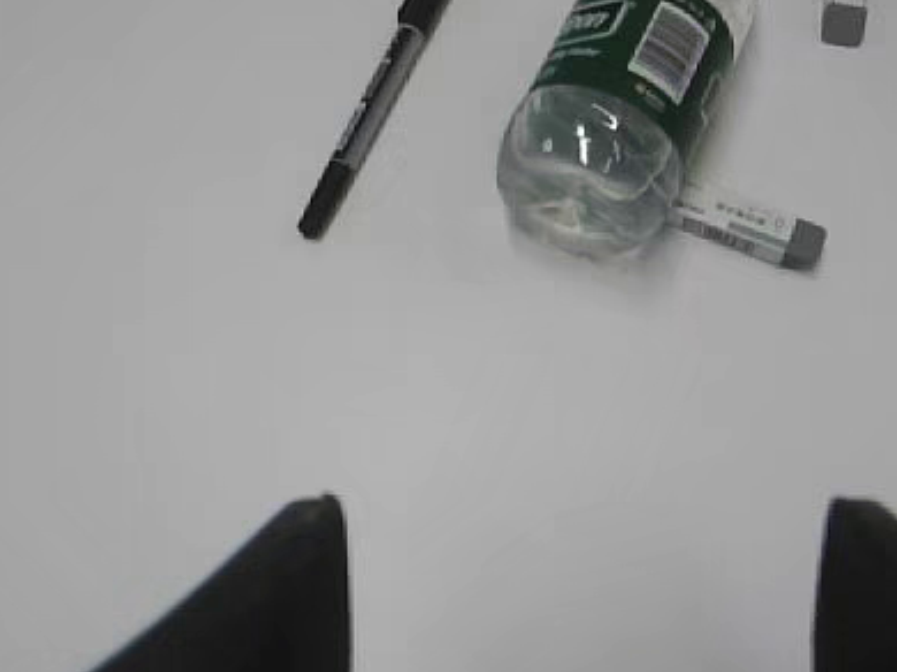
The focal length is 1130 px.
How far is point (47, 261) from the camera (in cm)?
37.9
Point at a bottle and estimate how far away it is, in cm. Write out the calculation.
Location: (608, 123)
Opposite edges: (570, 12), (722, 78)
Size in pixels = sqrt((722 - 570)^2 + (78 - 12)^2) = 166 px
Actual size ≈ 5.5 cm
Distance from the camera = focal length * actual size / size in pixels = 1130 * 5.5 / 166 = 37.4 cm
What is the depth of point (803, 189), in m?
0.400
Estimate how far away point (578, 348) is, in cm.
36.8
